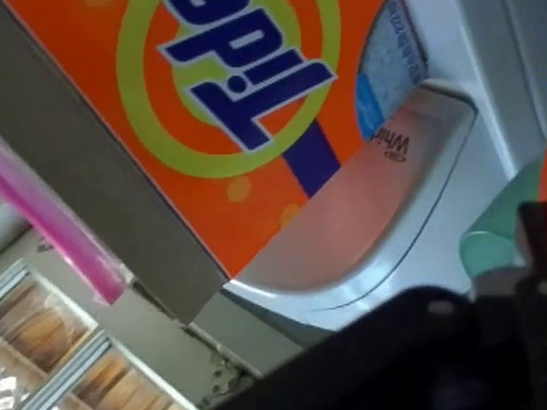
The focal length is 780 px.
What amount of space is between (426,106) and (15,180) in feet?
0.86

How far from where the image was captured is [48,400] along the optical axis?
1.11 metres

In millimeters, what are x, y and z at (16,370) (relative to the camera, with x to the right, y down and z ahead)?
(-361, 236, 1221)

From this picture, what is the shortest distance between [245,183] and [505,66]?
6.99 inches

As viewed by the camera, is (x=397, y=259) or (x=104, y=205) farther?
(x=397, y=259)

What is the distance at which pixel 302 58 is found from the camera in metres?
0.43

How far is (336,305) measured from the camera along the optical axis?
1.850 feet

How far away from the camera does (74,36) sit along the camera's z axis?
35.5 centimetres

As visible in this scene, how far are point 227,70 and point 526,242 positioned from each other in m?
0.28

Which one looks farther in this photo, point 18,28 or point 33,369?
point 33,369

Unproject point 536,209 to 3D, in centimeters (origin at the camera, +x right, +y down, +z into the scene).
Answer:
(5.4, 0.1, 15.4)

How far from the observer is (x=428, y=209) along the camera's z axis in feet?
1.71

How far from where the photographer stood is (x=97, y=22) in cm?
35.7

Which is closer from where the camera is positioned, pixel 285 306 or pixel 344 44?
pixel 344 44

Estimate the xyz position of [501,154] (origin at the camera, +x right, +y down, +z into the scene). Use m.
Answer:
(0.157, -0.035, 0.521)

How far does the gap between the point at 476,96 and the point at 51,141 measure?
256 millimetres

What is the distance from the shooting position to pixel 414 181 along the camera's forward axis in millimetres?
511

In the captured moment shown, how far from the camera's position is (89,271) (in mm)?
412

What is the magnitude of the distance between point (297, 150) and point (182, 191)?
0.251 ft

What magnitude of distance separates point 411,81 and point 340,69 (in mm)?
65

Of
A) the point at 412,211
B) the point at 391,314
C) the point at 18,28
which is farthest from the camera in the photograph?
the point at 412,211

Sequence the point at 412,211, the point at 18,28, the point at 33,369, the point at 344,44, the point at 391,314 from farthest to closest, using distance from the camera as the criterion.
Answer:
the point at 33,369 → the point at 412,211 → the point at 344,44 → the point at 18,28 → the point at 391,314

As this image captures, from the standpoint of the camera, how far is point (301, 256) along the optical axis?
576 mm
